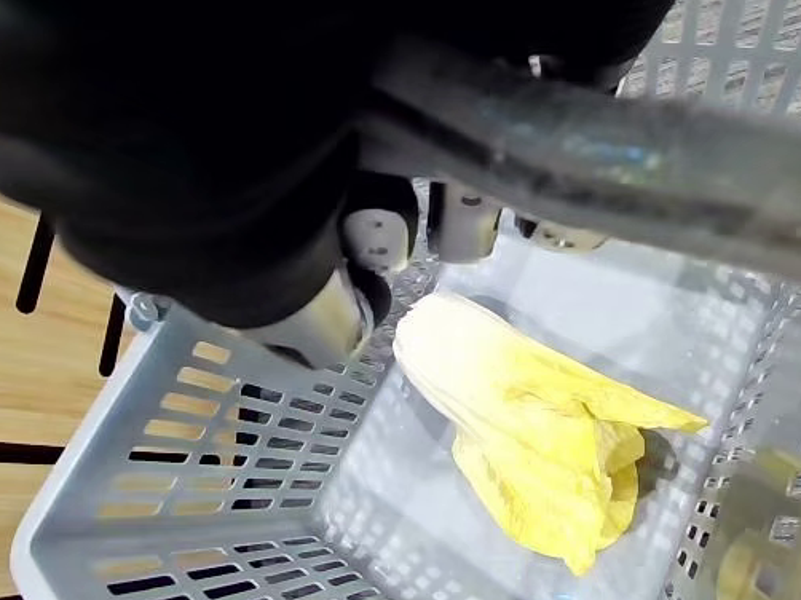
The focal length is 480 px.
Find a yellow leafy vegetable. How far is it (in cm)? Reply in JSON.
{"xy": [520, 407], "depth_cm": 28.8}
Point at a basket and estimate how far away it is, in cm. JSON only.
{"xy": [236, 495], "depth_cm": 29.2}
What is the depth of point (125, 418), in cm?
22.2
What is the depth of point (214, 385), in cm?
24.9
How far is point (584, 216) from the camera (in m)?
0.06
